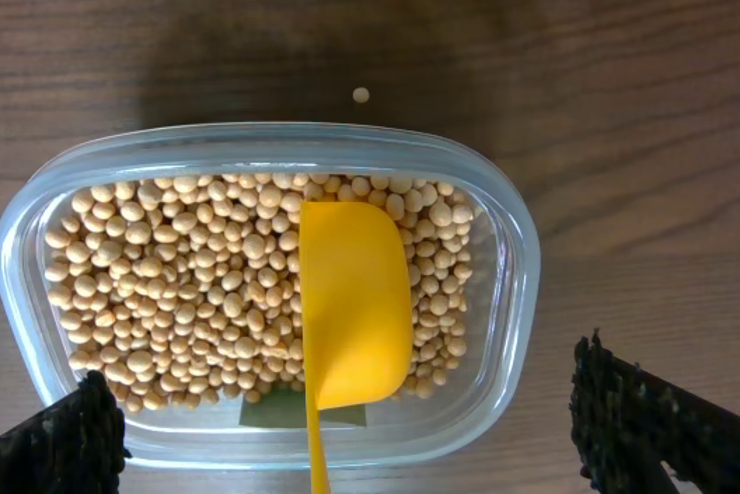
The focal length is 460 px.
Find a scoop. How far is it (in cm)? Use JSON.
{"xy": [353, 268], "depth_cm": 13.0}
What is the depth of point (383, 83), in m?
0.181
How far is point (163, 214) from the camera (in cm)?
14.2
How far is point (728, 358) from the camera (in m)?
0.244
